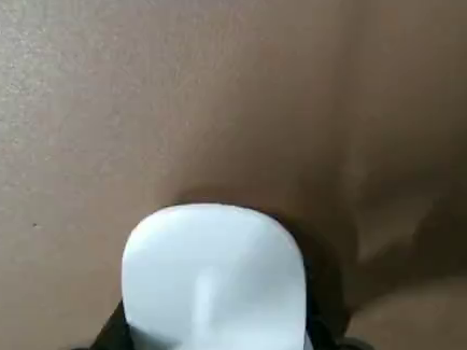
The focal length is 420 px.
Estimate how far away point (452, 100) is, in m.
0.101
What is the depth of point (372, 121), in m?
0.107
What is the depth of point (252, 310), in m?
0.131
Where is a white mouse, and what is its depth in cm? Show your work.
Location: (213, 275)
Endpoints: (124, 307), (306, 307)
Apparent size = 306 - 124 = 182 px
True size: about 5.8 cm
Distance = focal length * true size / apparent size = 420 * 5.8 / 182 = 13.4 cm
